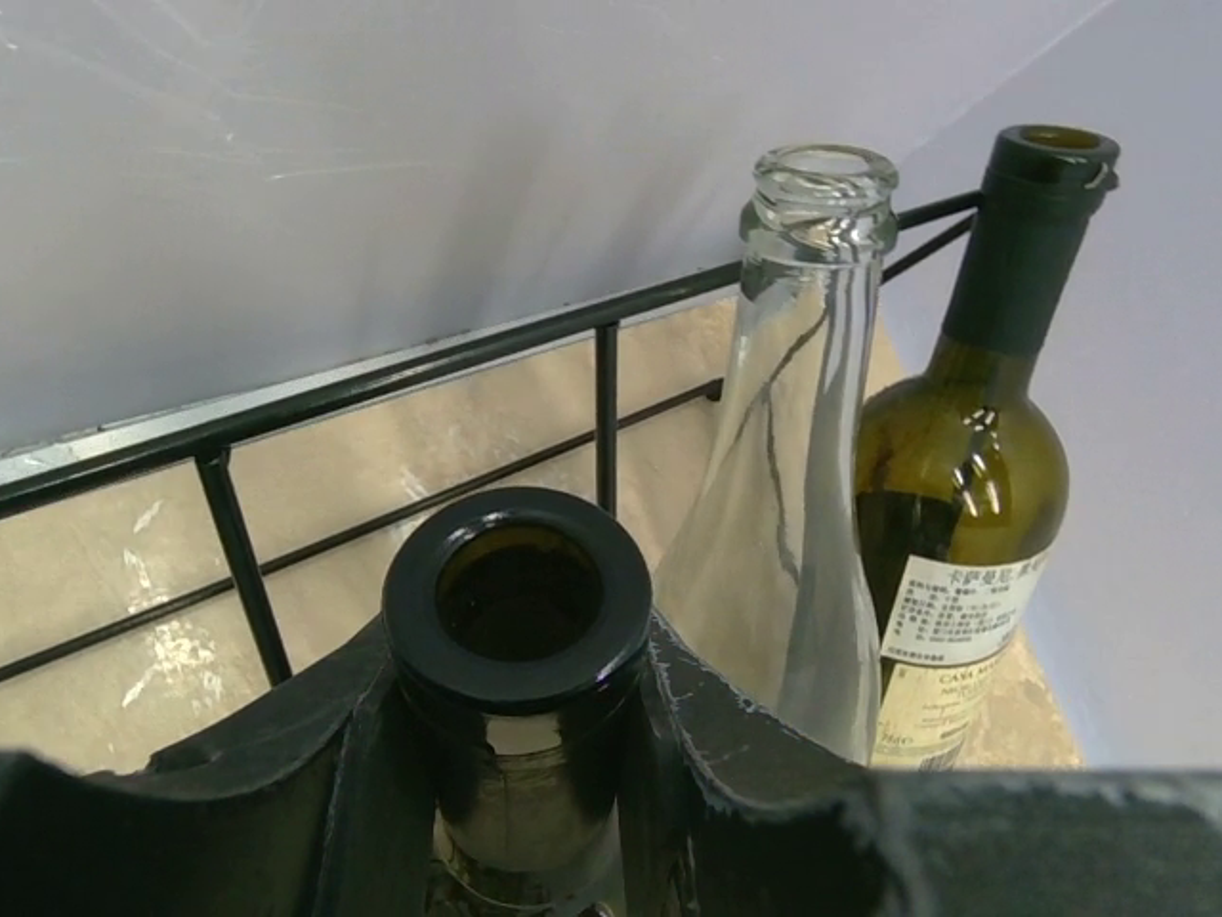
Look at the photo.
The physical width of the label near 959,602 comes out to 0.043 m.
Looking through the camera, the green labelled bottle is about 0.250 m away.
The camera is separated from the label near 959,602 by 0.258 m.
